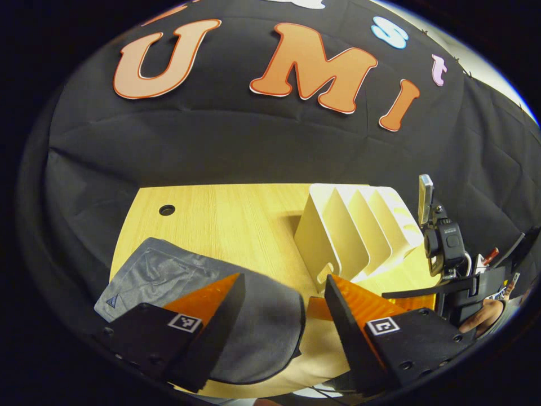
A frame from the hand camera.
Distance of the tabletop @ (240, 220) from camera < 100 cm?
Yes.
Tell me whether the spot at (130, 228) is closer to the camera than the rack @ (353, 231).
No.
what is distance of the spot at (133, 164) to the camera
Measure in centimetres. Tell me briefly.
The range from the camera to the spot at (133, 164) is 49.5 cm.
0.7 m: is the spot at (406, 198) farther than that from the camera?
Yes.
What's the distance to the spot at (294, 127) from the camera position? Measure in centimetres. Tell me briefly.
In camera coordinates, the spot at (294, 127) has a depth of 55.6 cm.
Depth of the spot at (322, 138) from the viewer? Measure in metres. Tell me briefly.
The spot at (322, 138) sits 0.619 m from the camera.
